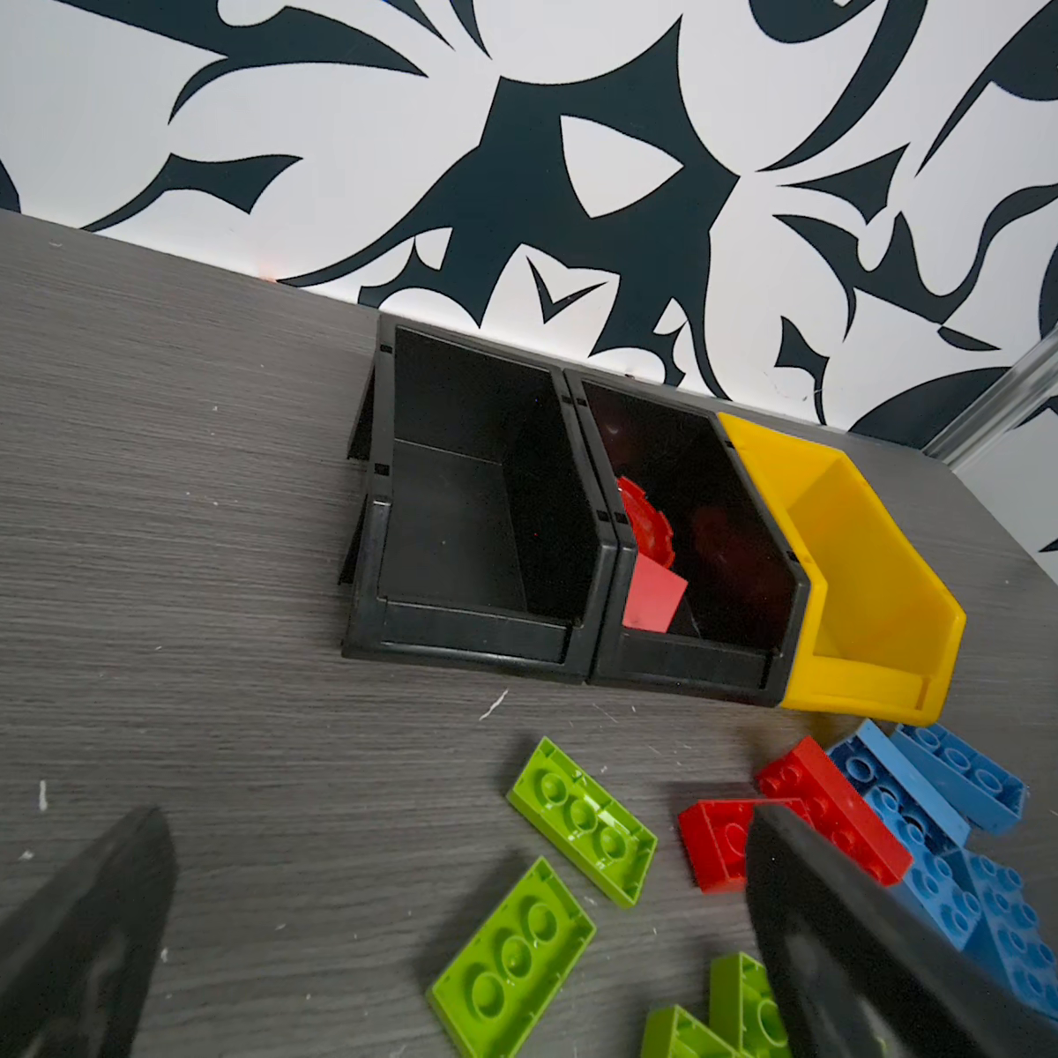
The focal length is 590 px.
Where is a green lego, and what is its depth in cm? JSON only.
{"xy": [556, 795], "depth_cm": 26.8}
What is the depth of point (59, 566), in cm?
26.9
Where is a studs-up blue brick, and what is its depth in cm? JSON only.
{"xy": [979, 787], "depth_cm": 33.9}
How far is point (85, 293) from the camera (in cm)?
40.2
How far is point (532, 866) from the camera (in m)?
0.240
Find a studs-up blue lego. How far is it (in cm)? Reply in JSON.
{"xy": [927, 890], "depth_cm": 29.5}
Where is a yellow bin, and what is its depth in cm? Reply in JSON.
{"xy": [885, 619], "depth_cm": 39.0}
